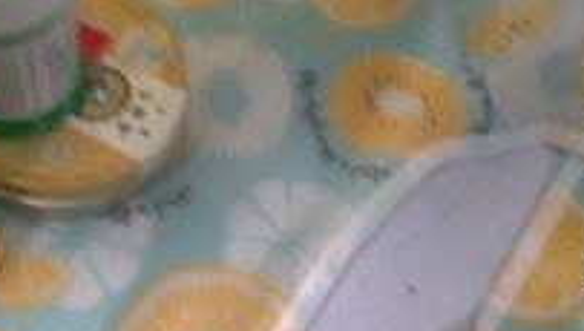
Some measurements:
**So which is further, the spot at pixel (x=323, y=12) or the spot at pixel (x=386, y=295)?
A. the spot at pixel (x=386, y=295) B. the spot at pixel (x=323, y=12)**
B.

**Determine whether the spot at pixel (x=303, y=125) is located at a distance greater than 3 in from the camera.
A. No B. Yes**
B.

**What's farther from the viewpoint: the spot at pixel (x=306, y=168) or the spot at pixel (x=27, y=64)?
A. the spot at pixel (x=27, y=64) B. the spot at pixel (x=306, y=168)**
B.

